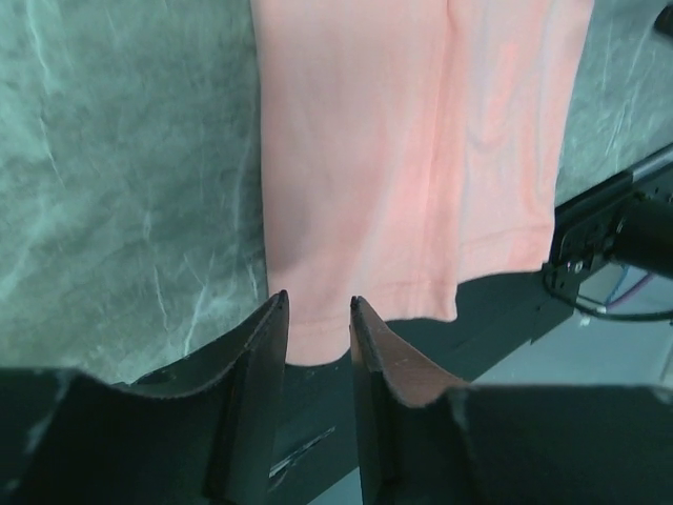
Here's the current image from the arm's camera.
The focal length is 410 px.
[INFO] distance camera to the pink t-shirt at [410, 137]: 21.6 centimetres
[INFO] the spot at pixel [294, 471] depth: 25.7 centimetres
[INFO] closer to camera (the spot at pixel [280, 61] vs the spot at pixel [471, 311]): The spot at pixel [280, 61]
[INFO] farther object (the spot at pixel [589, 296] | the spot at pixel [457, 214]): The spot at pixel [589, 296]
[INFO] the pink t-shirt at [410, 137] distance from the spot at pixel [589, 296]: 30.8 centimetres
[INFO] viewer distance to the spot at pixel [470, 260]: 27.8 centimetres
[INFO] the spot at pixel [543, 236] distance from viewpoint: 29.6 centimetres
